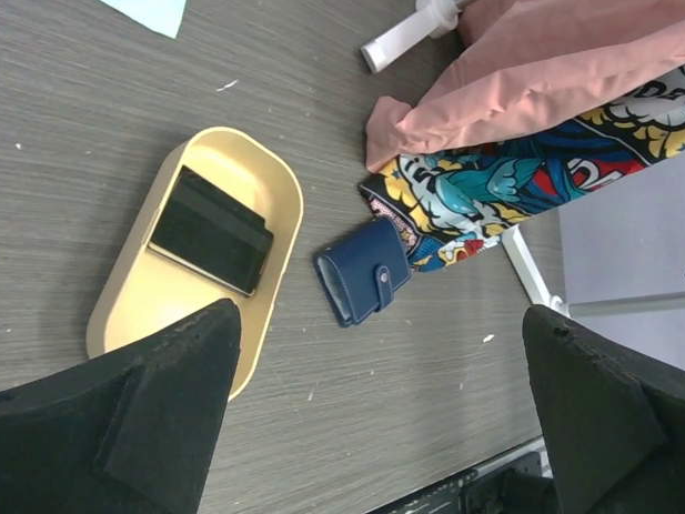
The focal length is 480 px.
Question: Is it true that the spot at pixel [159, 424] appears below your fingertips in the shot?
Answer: Yes.

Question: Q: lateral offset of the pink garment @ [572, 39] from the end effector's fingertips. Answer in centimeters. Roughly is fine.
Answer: Right: 16 cm.

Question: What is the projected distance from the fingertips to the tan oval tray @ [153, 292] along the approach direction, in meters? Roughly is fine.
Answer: 0.10 m.

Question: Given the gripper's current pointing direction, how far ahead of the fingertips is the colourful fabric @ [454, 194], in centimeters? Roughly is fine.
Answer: 32 cm.

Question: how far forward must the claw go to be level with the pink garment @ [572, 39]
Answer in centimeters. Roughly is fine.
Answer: 31 cm.

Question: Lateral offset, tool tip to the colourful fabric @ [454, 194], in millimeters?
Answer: Right: 79 mm.

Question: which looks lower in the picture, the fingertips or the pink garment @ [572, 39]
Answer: The fingertips.

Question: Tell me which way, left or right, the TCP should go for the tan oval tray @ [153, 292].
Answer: Left.

